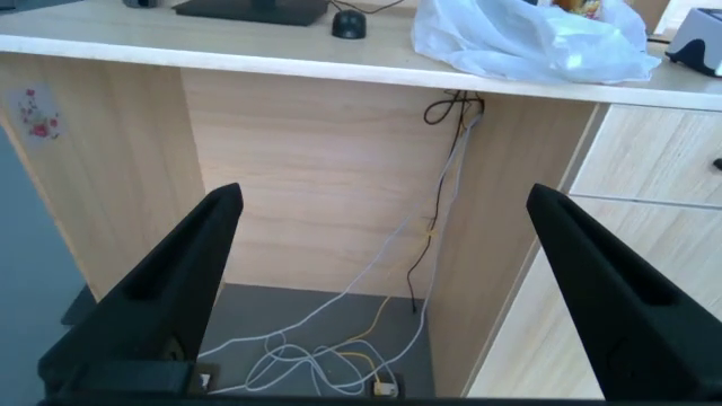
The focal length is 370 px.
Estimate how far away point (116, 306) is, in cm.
7.8
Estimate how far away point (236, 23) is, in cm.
57.9
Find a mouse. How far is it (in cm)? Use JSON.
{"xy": [350, 20], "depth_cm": 52.8}
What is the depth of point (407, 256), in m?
1.219
